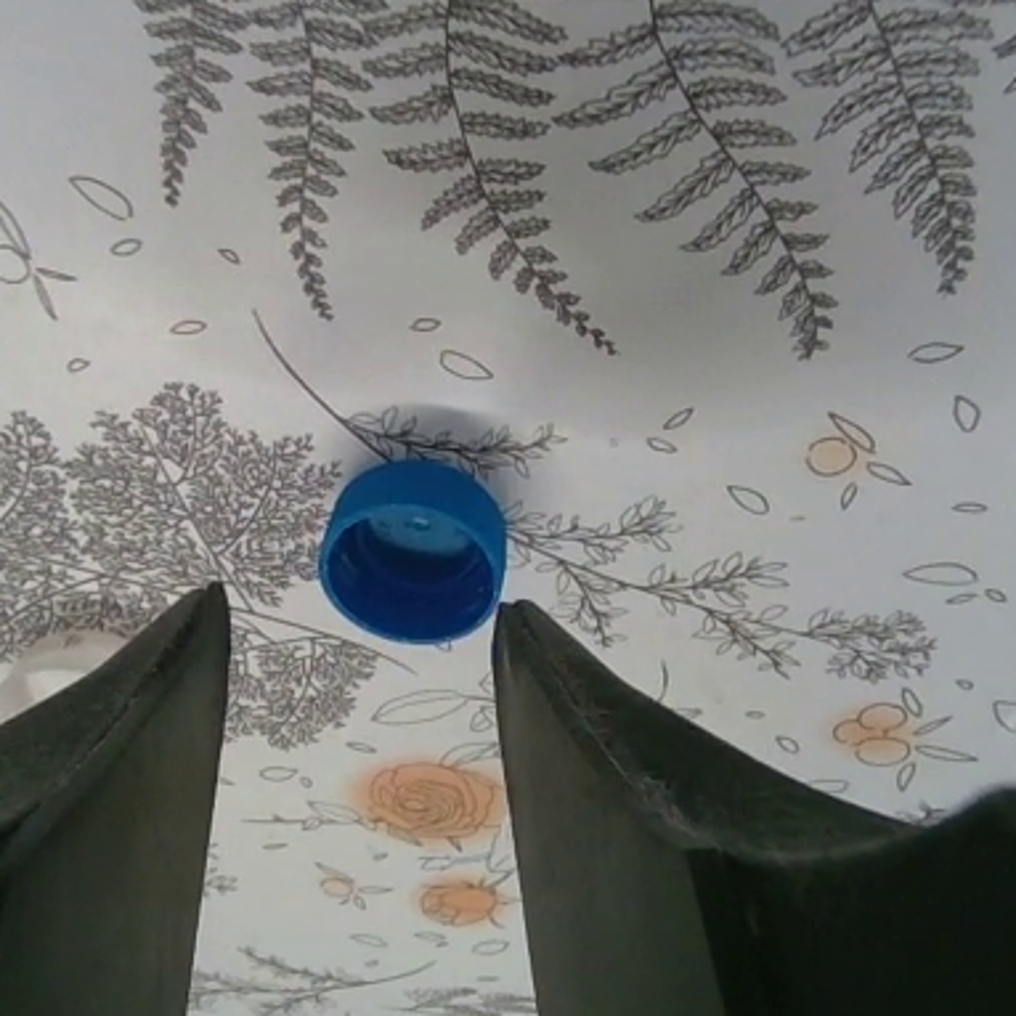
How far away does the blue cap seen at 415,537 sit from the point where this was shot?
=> approximately 17.8 cm
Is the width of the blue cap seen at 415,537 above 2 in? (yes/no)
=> no
